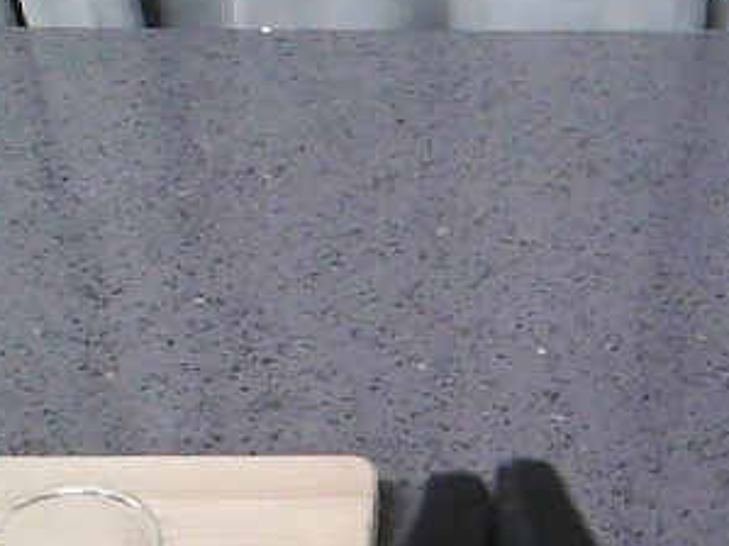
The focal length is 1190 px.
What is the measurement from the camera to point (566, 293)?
45.8 cm

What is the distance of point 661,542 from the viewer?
36.3 cm

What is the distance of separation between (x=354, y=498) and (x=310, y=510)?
1.3 cm

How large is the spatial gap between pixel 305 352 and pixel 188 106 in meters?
0.191

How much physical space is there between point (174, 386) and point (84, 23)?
0.290 metres

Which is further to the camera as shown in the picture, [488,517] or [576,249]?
[576,249]

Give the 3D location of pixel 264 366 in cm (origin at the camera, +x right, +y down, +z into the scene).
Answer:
(-3.6, 3.4, 44.0)

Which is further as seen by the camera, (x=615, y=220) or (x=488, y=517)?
(x=615, y=220)

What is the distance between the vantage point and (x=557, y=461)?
1.286ft

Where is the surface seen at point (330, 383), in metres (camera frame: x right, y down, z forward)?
(-0.012, 0.039, 0.429)

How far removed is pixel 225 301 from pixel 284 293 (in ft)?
0.073

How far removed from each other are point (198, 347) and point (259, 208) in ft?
0.285

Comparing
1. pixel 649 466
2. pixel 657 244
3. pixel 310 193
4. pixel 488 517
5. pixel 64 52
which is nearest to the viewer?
pixel 488 517

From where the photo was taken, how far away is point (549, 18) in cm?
63.0

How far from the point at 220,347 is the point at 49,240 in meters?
0.105

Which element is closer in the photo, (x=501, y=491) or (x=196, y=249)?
(x=501, y=491)

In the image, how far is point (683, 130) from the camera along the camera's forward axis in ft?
1.775

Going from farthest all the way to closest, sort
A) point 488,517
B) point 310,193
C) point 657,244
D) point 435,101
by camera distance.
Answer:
point 435,101, point 310,193, point 657,244, point 488,517

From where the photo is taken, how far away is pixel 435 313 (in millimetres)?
455

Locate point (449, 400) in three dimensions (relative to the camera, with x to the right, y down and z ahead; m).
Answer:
(0.030, 0.045, 0.417)

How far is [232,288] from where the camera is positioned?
0.476 metres

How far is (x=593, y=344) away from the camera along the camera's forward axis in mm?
433

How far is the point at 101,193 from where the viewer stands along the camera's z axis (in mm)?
534
